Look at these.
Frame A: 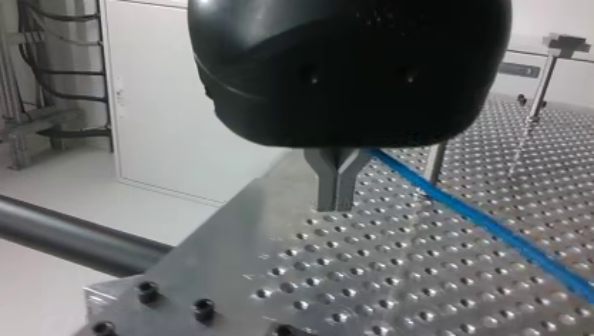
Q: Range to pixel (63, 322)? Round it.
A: 1.0 metres
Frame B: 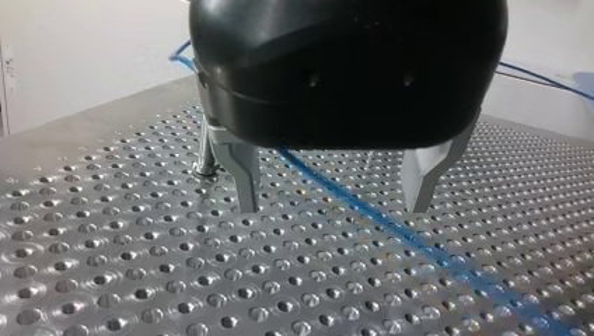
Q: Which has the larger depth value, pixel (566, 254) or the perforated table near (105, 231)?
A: pixel (566, 254)
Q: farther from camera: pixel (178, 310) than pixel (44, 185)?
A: nope
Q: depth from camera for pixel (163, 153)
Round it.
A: 0.3 metres
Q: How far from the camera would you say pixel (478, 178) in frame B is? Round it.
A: 0.4 metres
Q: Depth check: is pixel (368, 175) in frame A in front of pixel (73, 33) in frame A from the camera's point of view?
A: yep
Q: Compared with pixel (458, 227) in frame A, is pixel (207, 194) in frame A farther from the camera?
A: yep
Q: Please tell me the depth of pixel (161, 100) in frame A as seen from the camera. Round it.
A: 1.5 metres
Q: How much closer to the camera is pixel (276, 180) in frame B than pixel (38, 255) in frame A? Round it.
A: 0.9 metres
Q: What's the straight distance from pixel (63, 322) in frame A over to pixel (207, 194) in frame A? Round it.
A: 0.7 metres
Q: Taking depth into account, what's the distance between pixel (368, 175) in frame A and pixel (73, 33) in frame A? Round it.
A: 1.8 metres
